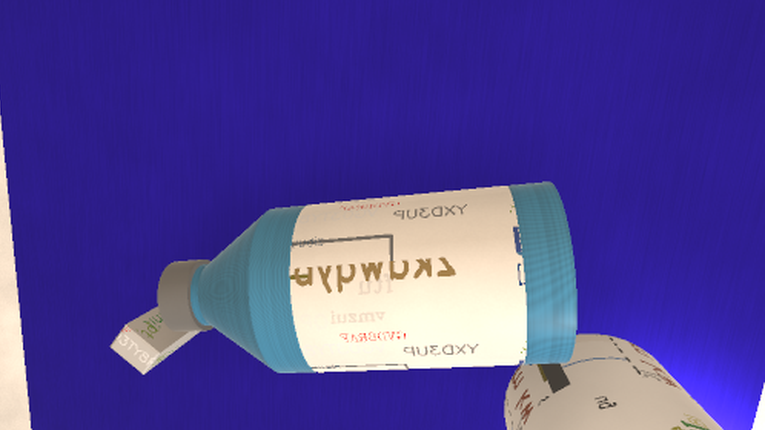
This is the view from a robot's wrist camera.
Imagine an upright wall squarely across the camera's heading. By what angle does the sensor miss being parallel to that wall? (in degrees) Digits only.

79

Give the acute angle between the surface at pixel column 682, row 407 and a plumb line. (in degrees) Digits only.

0

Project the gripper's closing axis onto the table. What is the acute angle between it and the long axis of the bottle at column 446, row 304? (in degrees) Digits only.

8

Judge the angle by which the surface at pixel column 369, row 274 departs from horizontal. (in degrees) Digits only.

22

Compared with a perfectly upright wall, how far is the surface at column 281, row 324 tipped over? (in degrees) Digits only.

84

